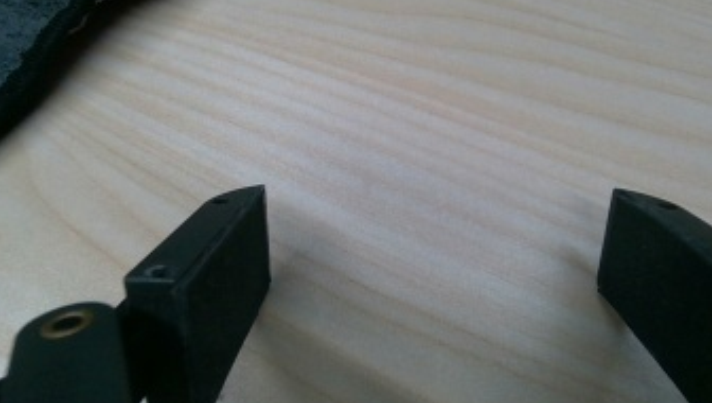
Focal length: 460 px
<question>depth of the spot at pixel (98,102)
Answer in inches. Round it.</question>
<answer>It's roughly 5 in from the lens.</answer>
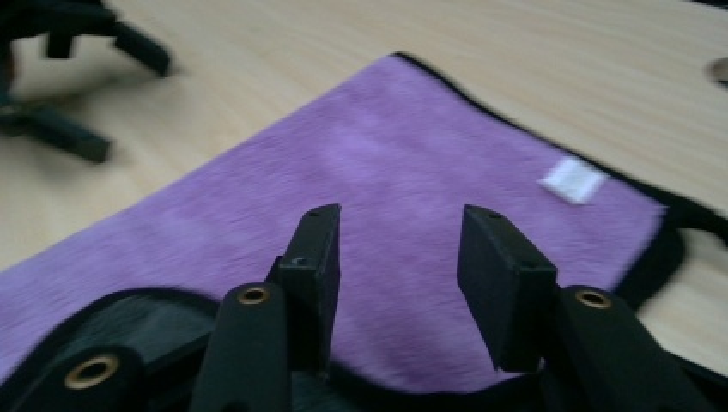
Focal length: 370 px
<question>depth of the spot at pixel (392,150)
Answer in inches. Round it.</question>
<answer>It's roughly 8 in from the lens.</answer>
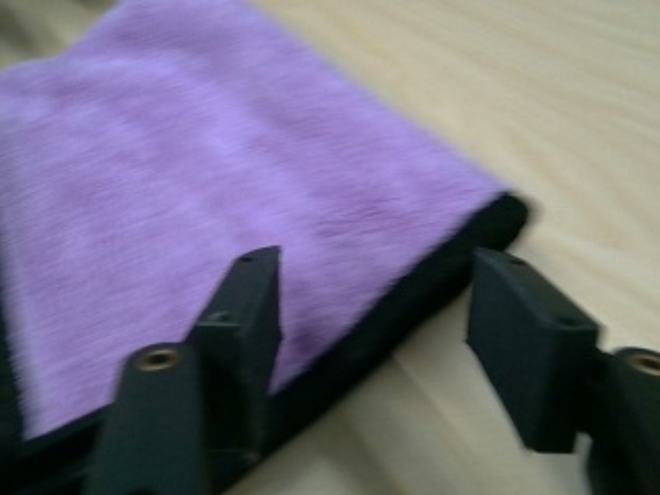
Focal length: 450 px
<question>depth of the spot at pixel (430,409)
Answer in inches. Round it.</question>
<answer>It's roughly 5 in from the lens.</answer>
